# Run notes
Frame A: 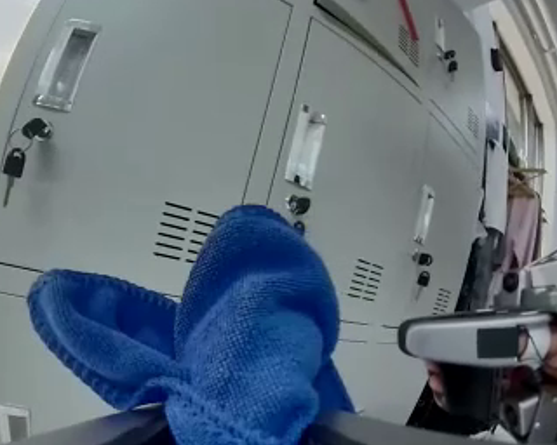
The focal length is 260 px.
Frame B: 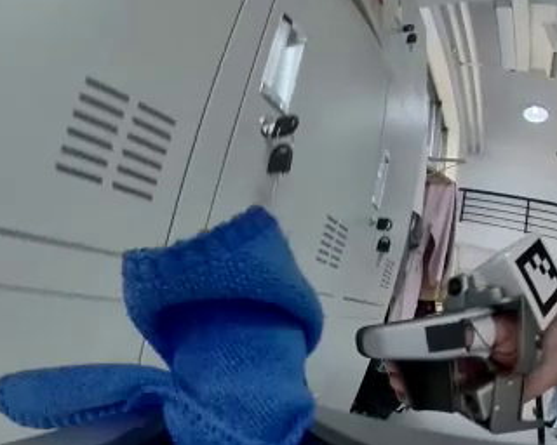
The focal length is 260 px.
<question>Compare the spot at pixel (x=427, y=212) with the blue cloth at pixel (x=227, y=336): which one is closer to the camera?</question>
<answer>blue cloth at pixel (x=227, y=336)</answer>
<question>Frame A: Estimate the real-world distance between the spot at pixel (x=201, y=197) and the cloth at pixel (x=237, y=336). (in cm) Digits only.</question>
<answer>21.3</answer>
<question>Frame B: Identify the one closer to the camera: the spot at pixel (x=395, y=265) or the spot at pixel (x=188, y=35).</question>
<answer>spot at pixel (x=188, y=35)</answer>
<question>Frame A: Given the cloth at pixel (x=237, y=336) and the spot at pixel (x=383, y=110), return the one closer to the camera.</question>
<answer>cloth at pixel (x=237, y=336)</answer>
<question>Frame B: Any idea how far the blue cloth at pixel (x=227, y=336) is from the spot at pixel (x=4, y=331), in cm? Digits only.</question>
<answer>14.4</answer>
